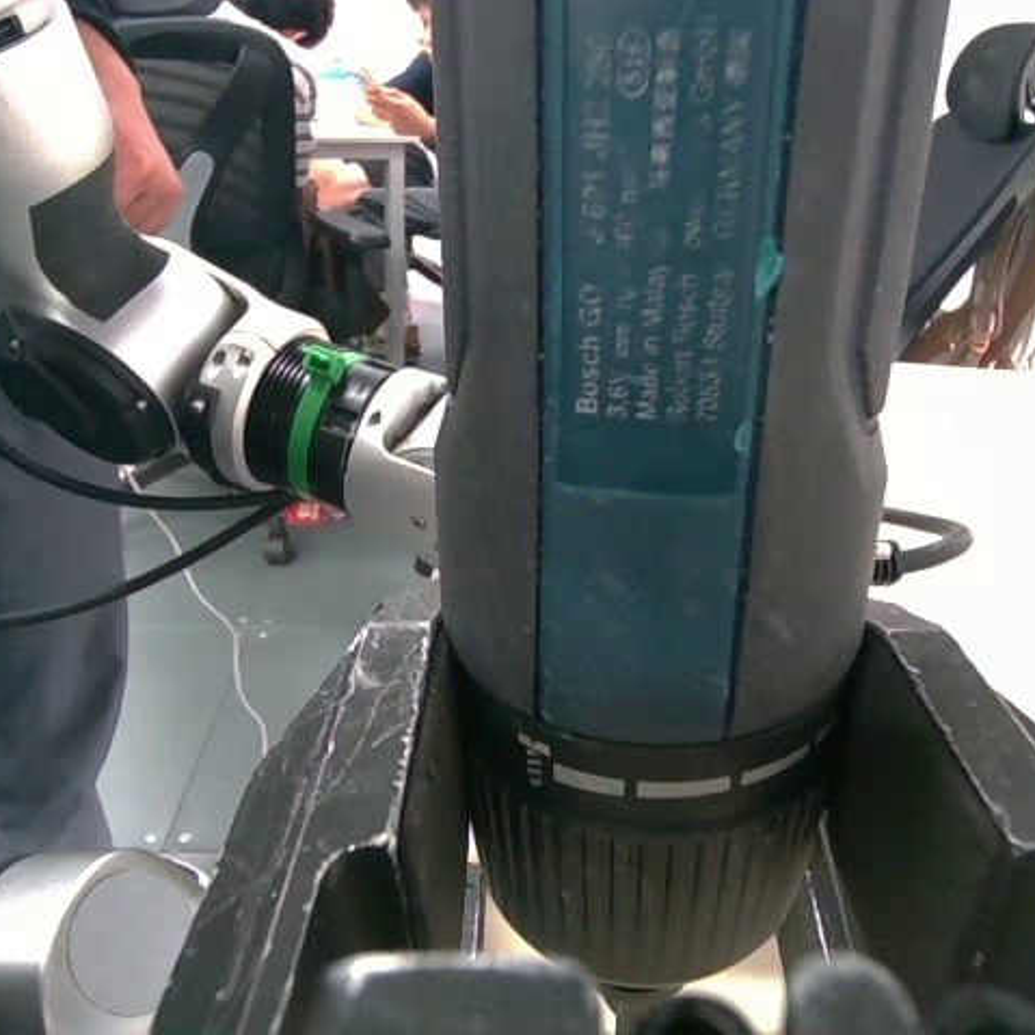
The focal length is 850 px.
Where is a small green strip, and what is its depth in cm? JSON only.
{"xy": [327, 364], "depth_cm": 27.6}
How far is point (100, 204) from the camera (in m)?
0.26
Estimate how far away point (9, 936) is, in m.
0.28
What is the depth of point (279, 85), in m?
1.15
